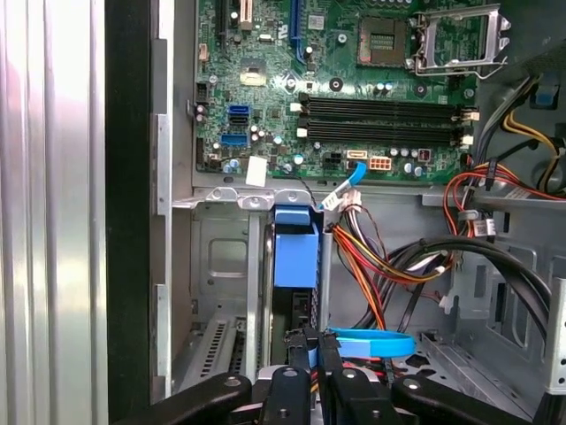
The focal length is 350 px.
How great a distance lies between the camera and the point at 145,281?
15.5 cm

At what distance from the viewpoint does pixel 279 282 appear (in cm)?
17.3

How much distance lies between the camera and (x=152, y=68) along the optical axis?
0.150 meters

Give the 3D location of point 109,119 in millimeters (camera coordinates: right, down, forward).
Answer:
(-74, -41, 148)

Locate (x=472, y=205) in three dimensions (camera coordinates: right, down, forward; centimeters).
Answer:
(16.3, -0.9, 29.9)

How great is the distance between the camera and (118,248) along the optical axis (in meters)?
0.152

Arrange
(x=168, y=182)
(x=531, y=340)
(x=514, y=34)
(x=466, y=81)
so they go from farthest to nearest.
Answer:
(x=466, y=81) → (x=514, y=34) → (x=531, y=340) → (x=168, y=182)

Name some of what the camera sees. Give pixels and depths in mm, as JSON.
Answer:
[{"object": "disk", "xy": [295, 256], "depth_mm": 173}]

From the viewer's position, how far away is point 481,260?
10.97 inches

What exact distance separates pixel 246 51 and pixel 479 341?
0.318 meters

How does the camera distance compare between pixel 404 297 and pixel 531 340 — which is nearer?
pixel 531 340

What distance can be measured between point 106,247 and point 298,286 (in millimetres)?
90

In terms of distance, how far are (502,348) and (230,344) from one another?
0.691 feet

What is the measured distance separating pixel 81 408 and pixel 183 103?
30.9cm

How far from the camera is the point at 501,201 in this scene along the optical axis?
262 millimetres

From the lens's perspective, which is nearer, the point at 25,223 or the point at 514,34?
the point at 514,34

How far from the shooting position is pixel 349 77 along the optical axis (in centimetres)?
30.5

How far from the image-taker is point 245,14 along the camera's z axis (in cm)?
28.9
